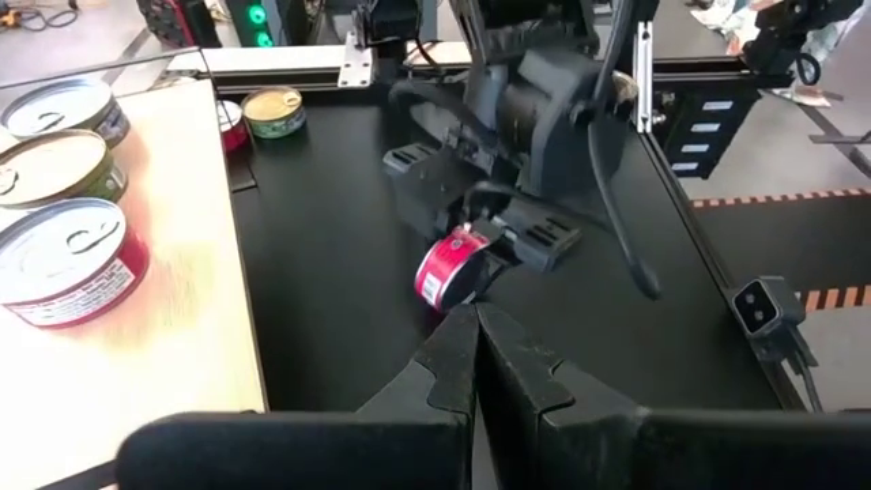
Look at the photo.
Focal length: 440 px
**If a marble started at the tin at (74, 253) and rolled straight toward the left edge of the photo, would it cross the photo's centre line?
[a] yes [b] no**
b

**To tow the tin at (74, 253) toward the nearer side edge of the picture, do you pull it left?
[a] yes [b] no**
a

